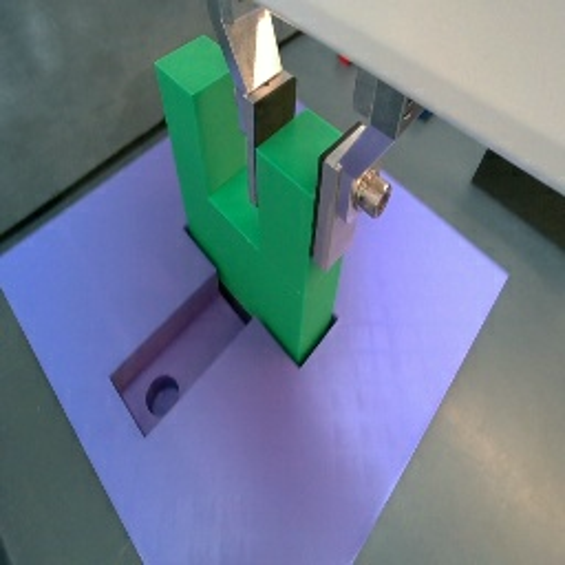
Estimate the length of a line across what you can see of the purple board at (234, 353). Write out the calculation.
Real span ≈ 24.5 cm
Edges: (24, 240), (413, 450)
Apparent span = √((413 − 24)² + (450 − 240)²) = 442 px
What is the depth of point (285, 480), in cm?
16.4
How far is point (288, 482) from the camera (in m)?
0.164
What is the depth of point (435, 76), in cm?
6.5
